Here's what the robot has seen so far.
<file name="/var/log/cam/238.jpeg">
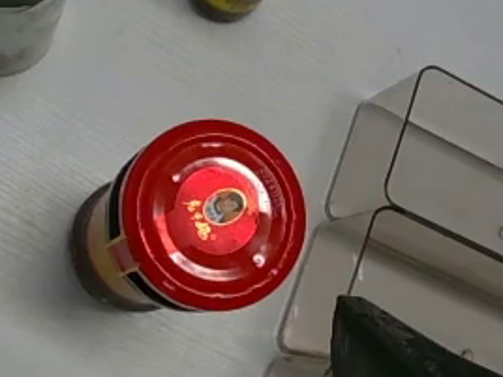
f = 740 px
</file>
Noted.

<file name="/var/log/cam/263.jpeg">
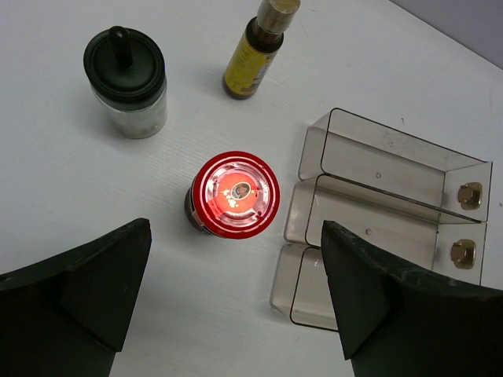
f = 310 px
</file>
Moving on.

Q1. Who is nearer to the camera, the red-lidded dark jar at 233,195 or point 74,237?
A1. red-lidded dark jar at 233,195

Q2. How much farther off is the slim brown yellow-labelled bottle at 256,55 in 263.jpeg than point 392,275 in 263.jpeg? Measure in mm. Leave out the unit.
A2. 206

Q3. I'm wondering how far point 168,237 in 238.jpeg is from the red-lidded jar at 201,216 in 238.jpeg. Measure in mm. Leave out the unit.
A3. 14

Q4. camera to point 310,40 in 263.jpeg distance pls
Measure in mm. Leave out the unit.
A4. 414

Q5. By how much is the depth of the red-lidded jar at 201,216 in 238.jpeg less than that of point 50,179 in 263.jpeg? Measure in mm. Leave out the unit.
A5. 73

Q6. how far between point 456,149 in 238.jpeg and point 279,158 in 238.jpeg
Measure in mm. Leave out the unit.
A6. 226

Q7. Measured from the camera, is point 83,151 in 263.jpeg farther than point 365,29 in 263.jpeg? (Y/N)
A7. N

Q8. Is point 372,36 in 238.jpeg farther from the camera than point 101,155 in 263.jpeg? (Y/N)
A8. Y

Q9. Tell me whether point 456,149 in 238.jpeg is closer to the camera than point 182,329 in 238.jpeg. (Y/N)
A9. N

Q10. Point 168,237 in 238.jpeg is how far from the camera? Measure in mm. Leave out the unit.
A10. 240

